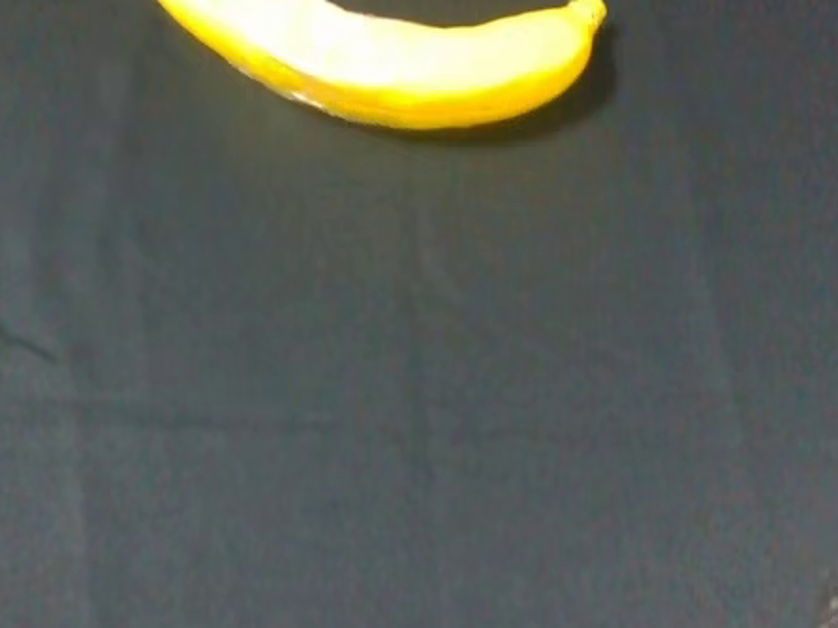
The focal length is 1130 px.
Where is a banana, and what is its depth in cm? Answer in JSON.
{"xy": [365, 44], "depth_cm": 42.3}
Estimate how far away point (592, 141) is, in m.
0.429
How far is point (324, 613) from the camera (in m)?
0.367
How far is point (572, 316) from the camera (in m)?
0.399
